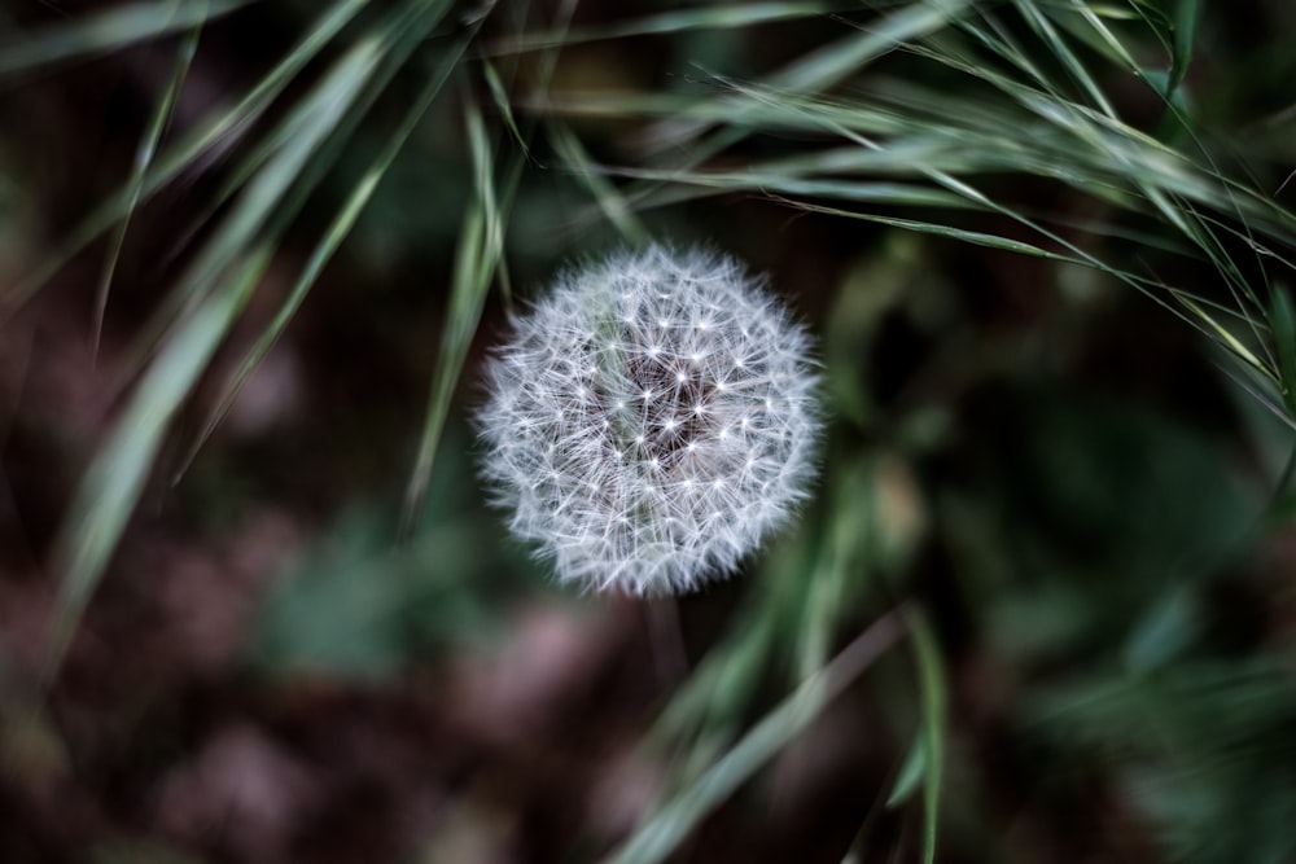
Q1. Give me the direct distance from the white fluffy sphere seen at (651, 420) to the blade of grass seen at (185, 355).
A) 36 mm
B) 65 mm
A1. B) 65 mm

Q2. Please identify which of the white fluffy sphere and the surface at (957, 518) is nearest the camera.
A) the white fluffy sphere
B) the surface at (957, 518)
A2. A) the white fluffy sphere

Q3. What is the Euclidean distance between the surface at (976, 627) and the surface at (433, 565)?
A) 466 mm
B) 165 mm
C) 277 mm
D) 98 mm
A3. D) 98 mm

